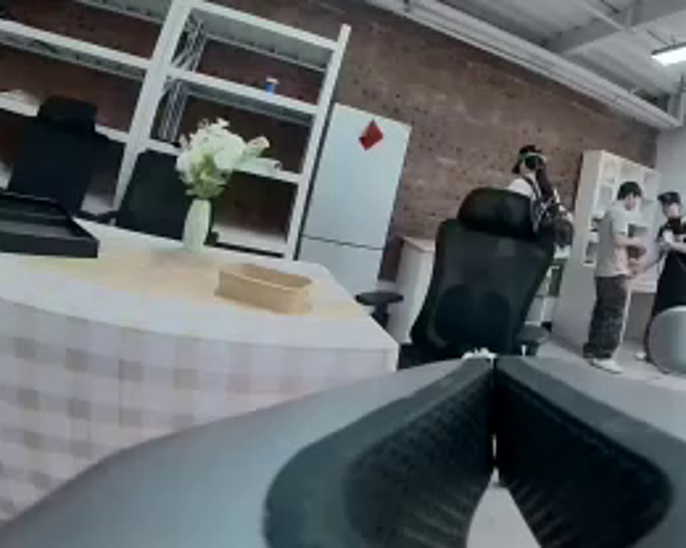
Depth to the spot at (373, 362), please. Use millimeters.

Measured from the camera, the spot at (373, 362) is 658 mm away.

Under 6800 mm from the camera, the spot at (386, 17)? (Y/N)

Y.

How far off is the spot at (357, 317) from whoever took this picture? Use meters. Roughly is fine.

The camera sees the spot at (357, 317) at a depth of 0.80 m.

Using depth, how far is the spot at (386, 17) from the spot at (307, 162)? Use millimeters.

The vector from the spot at (386, 17) to the spot at (307, 162) has a length of 1504 mm.

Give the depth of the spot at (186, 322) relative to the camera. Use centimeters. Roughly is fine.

Measured from the camera, the spot at (186, 322) is 61 cm away.

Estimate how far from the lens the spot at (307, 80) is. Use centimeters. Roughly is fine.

The distance between the lens and the spot at (307, 80) is 277 cm.

